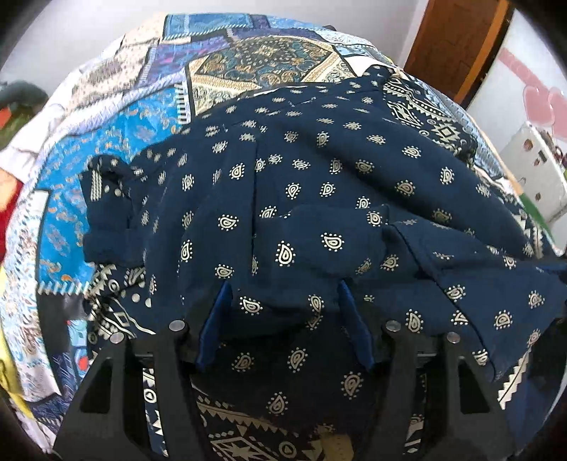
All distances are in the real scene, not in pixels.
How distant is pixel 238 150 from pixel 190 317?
111 millimetres

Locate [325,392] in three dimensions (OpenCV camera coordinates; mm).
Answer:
(18, 74, 76)

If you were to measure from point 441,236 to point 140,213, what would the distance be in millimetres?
217

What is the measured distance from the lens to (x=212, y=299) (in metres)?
0.090

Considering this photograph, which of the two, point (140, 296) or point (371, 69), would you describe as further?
point (371, 69)

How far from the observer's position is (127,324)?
14.6cm

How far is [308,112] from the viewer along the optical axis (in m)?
0.159

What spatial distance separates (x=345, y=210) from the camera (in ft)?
0.394

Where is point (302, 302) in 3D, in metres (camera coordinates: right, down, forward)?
(0.009, 0.035, 0.099)

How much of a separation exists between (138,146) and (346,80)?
0.275 meters

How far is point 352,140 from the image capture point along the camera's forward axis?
133 millimetres

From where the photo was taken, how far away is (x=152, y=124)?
234mm

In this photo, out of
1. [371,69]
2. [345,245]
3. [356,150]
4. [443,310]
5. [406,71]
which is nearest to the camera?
[443,310]

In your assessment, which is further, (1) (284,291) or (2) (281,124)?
(2) (281,124)

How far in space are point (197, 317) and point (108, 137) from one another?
31.9 cm

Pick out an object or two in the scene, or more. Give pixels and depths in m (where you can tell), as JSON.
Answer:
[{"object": "large navy garment", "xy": [319, 184], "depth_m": 0.140}, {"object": "wooden door", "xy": [457, 46]}, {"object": "patchwork bed cover", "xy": [117, 117], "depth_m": 0.225}]

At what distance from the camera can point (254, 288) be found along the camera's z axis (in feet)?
0.340

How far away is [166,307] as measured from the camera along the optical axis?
0.112 m
